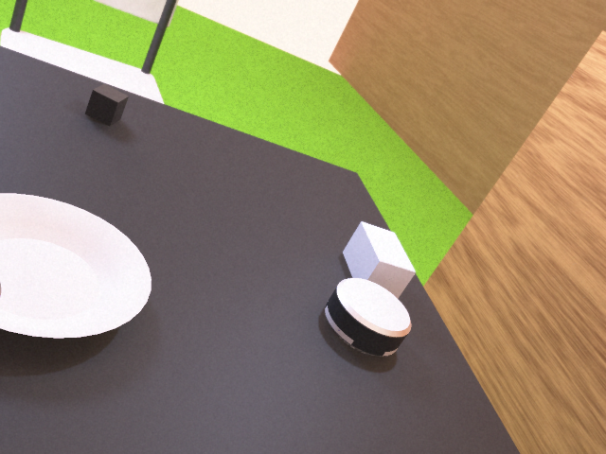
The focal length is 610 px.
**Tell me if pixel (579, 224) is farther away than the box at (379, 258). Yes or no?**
Yes

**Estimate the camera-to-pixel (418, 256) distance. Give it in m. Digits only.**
2.88

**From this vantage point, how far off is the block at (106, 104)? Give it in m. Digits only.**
0.73

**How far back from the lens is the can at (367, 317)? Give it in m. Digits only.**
0.58

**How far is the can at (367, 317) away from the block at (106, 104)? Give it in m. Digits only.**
0.41

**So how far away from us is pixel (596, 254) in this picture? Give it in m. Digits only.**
0.87

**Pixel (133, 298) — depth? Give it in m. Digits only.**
0.48

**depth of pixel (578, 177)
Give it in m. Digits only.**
0.94

